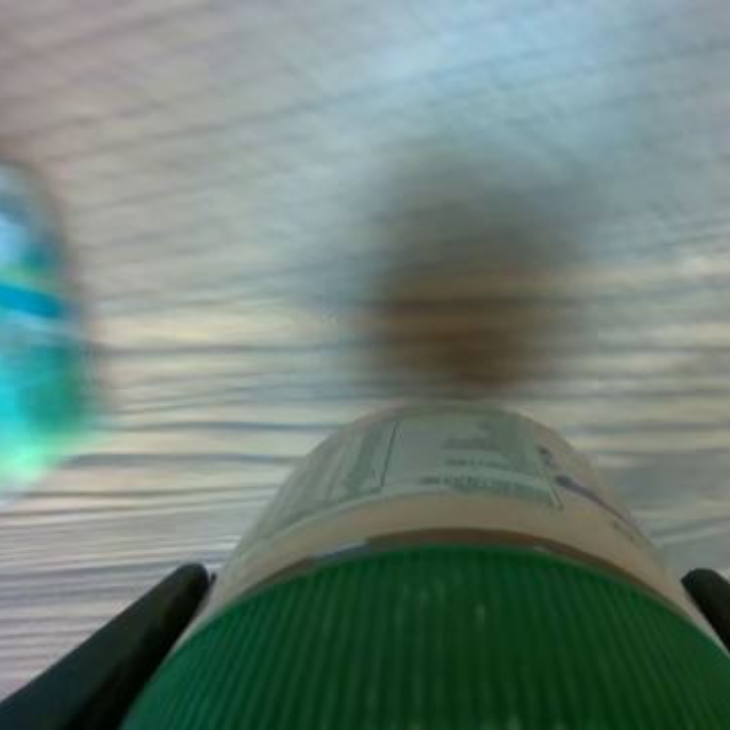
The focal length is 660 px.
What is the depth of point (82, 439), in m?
0.171
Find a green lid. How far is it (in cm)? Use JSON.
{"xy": [424, 637], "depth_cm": 5.6}
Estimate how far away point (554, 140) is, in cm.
16.5
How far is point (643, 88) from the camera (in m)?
0.162
